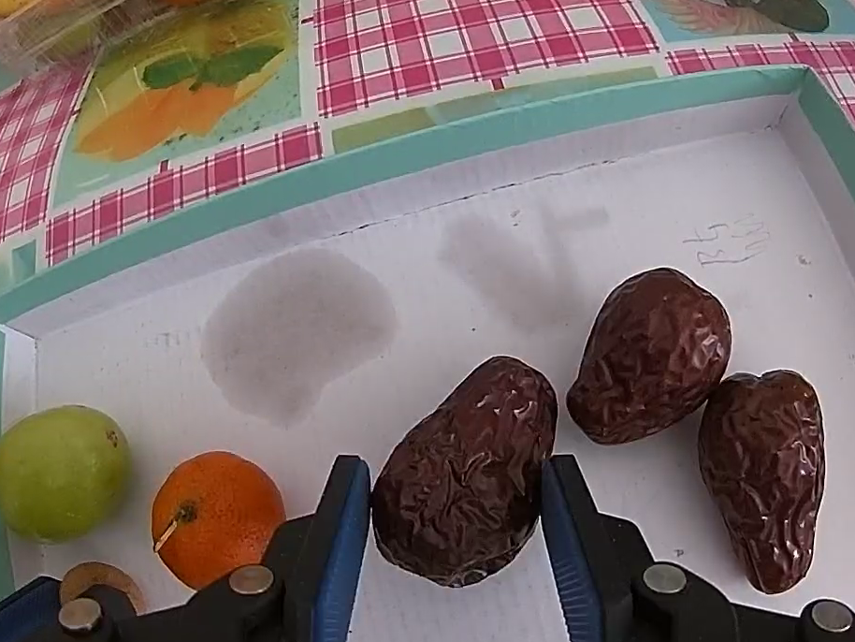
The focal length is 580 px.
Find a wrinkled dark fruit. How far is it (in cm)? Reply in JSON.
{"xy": [454, 507], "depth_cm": 11.1}
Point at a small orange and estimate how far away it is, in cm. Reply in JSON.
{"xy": [225, 511], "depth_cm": 12.1}
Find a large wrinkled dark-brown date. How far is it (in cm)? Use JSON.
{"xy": [760, 444], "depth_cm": 11.0}
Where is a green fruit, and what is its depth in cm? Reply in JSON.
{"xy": [59, 469], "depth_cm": 12.2}
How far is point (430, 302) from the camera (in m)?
0.160
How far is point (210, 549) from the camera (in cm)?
11.8
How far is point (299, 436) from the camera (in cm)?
15.1
